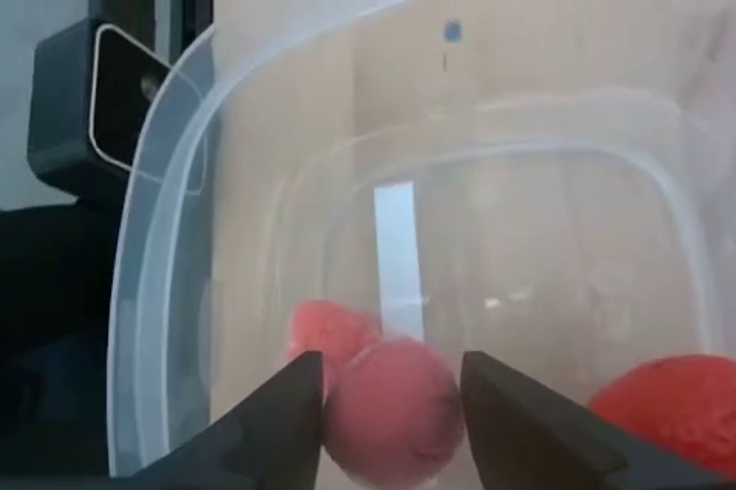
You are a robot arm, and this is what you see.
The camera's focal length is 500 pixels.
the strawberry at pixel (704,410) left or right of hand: right
